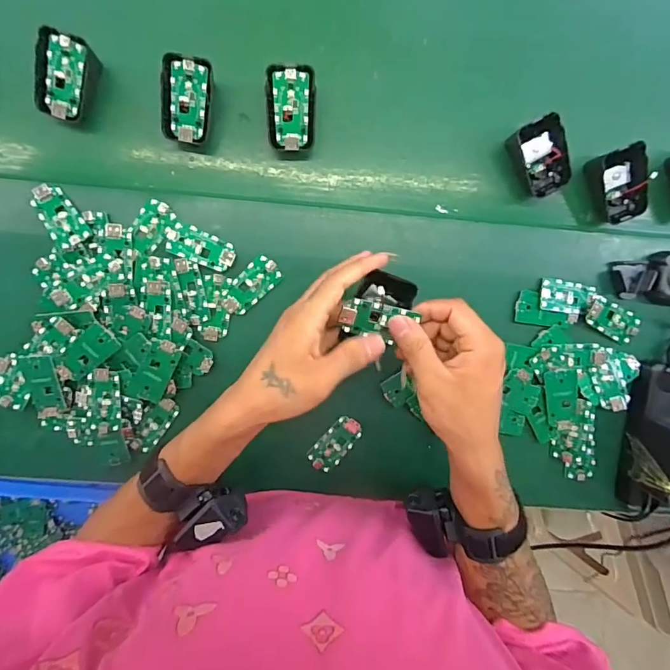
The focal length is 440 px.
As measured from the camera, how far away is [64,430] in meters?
0.44

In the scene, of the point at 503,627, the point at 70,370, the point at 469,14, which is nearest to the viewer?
the point at 503,627

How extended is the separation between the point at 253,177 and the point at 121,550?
34.8 cm

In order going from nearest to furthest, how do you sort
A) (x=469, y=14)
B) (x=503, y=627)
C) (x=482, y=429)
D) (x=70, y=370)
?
(x=482, y=429) → (x=503, y=627) → (x=70, y=370) → (x=469, y=14)

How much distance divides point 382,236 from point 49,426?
1.254 ft

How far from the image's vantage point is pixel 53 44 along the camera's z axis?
381mm

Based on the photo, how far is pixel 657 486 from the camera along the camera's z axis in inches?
16.64

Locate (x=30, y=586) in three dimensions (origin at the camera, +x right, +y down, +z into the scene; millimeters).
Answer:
(-215, 178, 312)

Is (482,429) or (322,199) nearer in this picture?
(482,429)

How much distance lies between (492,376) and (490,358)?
13 mm

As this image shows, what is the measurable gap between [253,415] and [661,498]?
398 mm

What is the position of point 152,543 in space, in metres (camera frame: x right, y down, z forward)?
(-0.152, 0.174, 0.368)

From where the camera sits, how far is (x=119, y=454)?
44.7 centimetres

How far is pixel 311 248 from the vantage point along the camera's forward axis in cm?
43.0

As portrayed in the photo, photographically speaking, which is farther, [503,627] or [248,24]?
[248,24]

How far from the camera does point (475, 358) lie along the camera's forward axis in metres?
0.32

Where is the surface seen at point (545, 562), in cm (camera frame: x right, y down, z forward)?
(65.0, 70.1, 136.3)

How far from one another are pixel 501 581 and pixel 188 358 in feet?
1.14

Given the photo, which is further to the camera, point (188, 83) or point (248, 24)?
point (248, 24)

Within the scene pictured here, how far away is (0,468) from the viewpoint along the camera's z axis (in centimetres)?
45.4

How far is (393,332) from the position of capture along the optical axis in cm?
34.3

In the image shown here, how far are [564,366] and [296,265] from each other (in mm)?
289

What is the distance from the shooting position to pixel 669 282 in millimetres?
432
